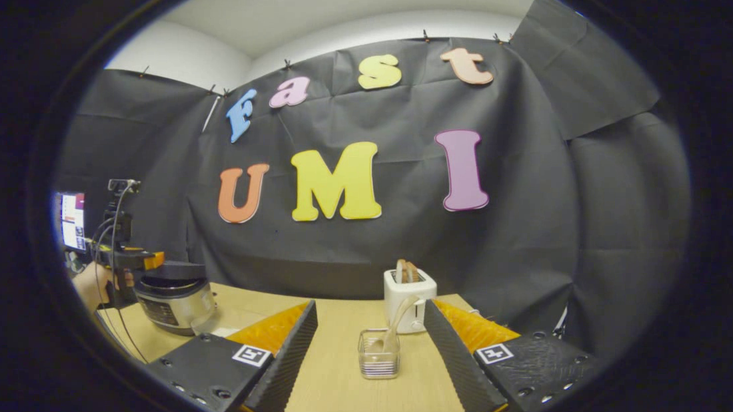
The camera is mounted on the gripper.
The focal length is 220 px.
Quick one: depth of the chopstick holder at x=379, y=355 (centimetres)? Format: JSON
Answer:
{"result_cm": 29.1}
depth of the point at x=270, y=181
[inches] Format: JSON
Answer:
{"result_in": 34.8}
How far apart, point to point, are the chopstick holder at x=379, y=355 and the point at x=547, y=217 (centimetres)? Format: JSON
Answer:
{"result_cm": 70.2}
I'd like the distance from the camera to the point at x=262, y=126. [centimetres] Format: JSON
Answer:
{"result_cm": 95.9}
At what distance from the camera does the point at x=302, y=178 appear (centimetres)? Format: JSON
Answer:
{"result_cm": 83.5}
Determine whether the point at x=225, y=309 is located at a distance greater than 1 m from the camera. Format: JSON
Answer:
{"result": false}
